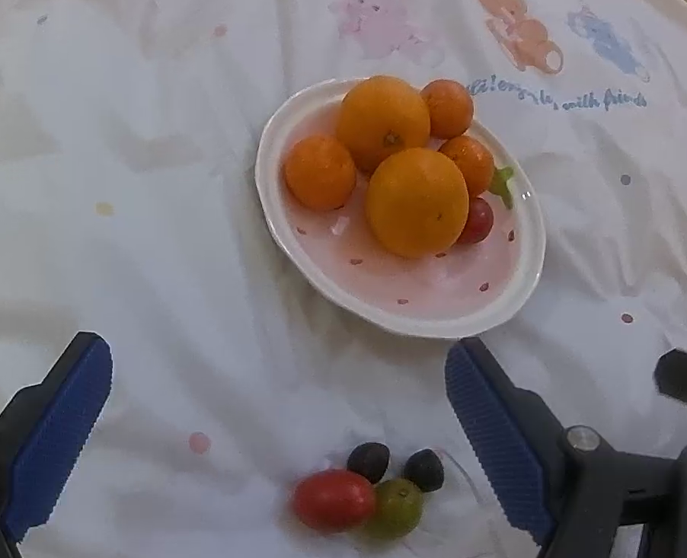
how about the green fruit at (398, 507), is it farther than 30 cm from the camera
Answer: No.
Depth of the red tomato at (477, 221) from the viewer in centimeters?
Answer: Around 29.1 cm.
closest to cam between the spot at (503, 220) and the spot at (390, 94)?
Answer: The spot at (390, 94).
